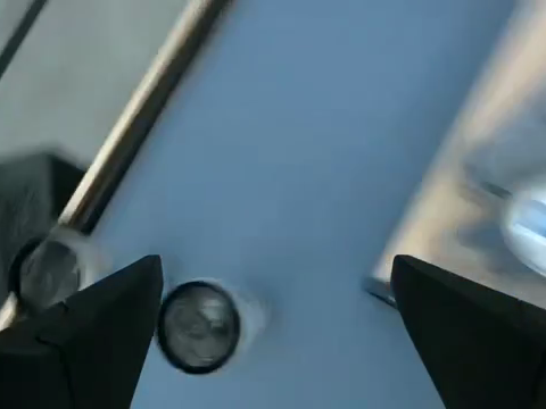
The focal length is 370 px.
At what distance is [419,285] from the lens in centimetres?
9.5

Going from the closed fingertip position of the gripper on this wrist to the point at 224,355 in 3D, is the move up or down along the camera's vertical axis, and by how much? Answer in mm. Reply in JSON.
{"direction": "down", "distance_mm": 66}

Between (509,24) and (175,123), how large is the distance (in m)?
0.358

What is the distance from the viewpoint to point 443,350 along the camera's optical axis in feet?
0.285

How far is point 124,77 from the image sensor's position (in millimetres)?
1351

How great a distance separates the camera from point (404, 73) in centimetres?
39.0

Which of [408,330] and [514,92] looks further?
[514,92]

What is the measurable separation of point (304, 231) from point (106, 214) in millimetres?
213

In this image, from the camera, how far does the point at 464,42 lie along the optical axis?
1.285 ft

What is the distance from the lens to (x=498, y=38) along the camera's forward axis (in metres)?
0.389

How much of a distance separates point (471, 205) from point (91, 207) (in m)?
0.363

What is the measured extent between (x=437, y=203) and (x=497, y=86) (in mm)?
127

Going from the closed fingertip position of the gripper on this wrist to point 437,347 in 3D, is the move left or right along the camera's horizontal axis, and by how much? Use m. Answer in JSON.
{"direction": "right", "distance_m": 0.037}

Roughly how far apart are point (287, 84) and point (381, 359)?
0.943 ft

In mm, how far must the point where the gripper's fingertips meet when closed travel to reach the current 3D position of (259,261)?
255

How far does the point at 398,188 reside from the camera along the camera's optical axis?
36.5cm

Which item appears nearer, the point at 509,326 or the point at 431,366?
the point at 509,326

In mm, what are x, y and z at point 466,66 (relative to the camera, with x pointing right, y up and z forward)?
(194, 139, 385)

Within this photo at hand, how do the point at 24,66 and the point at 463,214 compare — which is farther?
the point at 24,66

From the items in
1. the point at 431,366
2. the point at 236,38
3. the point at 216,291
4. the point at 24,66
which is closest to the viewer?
the point at 431,366

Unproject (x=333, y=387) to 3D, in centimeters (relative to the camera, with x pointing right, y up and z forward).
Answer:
(5.4, -16.5, 33.3)

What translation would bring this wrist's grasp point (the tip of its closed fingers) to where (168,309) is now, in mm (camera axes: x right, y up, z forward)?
(-63, -43, 105)

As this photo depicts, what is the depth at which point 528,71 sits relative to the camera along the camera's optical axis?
1.107 feet

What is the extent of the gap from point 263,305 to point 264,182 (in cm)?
12.2

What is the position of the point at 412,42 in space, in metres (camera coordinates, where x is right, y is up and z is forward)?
(0.145, 0.169, 0.397)

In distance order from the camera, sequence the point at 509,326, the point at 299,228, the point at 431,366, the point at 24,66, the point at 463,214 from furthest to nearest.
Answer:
the point at 24,66 > the point at 299,228 > the point at 463,214 > the point at 431,366 > the point at 509,326

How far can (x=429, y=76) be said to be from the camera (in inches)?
15.24
